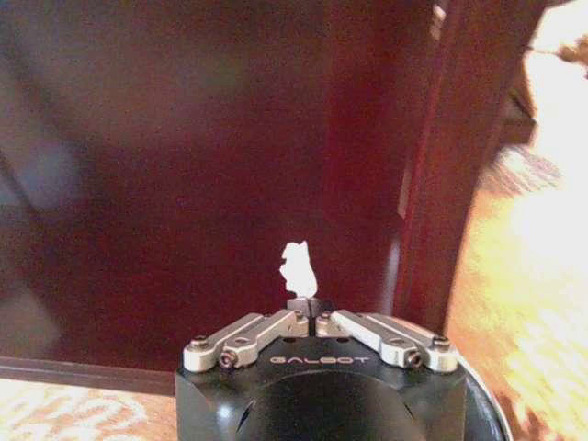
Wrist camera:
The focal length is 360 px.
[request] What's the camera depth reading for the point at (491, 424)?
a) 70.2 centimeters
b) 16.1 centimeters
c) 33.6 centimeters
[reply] c) 33.6 centimeters
